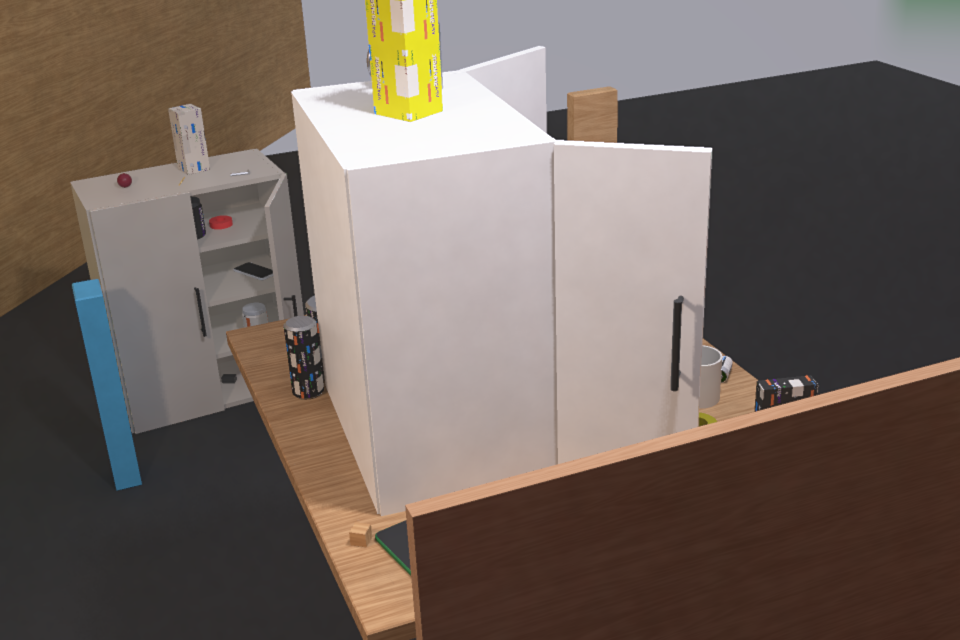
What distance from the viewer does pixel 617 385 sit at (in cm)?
156.3

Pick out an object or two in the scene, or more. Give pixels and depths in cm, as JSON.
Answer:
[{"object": "block", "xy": [360, 534], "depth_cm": 152.8}]

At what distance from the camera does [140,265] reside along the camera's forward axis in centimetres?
332.7

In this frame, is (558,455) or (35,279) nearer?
(558,455)

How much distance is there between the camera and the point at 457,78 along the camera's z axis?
1.75m

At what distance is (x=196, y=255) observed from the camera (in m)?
3.39

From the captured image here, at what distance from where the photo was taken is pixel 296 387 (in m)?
1.89

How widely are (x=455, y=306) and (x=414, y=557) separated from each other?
531 mm

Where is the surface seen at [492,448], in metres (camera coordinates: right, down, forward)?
(0.018, 0.181, 1.608)

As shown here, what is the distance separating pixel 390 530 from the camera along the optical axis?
1.55 m

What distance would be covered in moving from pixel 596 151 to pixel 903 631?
678 mm

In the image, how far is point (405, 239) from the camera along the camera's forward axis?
1.44 m

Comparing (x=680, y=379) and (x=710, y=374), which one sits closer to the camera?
(x=680, y=379)

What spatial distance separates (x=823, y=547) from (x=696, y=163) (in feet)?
1.57

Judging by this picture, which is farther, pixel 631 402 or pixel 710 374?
pixel 710 374

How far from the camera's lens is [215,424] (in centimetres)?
356.1

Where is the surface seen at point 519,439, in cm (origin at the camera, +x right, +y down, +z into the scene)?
(5.6, 16.9, 161.6)

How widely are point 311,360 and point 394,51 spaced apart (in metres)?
0.57
